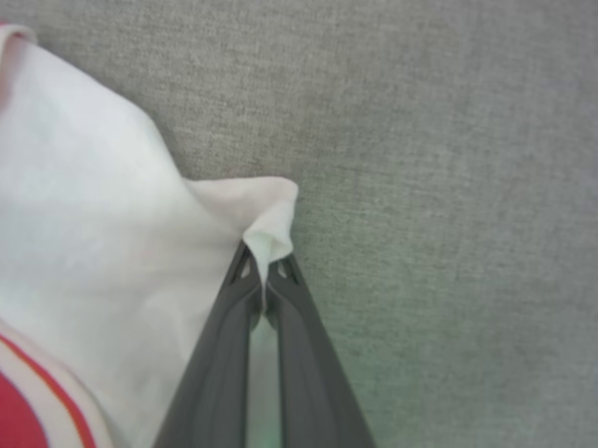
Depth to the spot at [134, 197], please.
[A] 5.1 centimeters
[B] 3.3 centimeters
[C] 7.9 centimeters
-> C
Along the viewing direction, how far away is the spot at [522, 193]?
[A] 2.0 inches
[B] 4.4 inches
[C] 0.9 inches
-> B
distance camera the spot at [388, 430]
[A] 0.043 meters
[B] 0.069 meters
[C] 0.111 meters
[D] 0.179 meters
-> C
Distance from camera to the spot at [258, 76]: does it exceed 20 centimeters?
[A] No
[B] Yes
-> A
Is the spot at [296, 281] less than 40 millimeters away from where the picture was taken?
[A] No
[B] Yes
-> A
